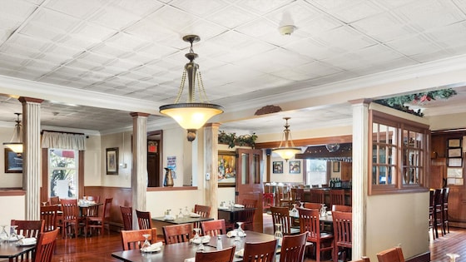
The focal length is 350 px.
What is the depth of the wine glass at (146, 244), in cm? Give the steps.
Opposite edges: (147, 233), (145, 252)
Actual size ≈ 17.2 cm
Apparent size = √((147 - 145)² + (252 - 233)²) = 19 px
Depth = focal length × actual size / apparent size = 350 × 17.2 / 19 = 316.8 cm
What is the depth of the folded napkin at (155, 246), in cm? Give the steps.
Opposite edges: (145, 249), (163, 243)
Actual size ≈ 16.7 cm
Apparent size = √((163 - 145)² + (249 - 243)²) = 19 px
Depth = focal length × actual size / apparent size = 350 × 16.7 / 19 = 307.6 cm
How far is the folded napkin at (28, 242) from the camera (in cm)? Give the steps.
Opposite edges: (18, 242), (36, 241)
Actual size ≈ 18.9 cm
Apparent size = √((36 - 18)² + (242 - 241)²) = 18 px
Depth = focal length × actual size / apparent size = 350 × 18.9 / 18 = 367.5 cm
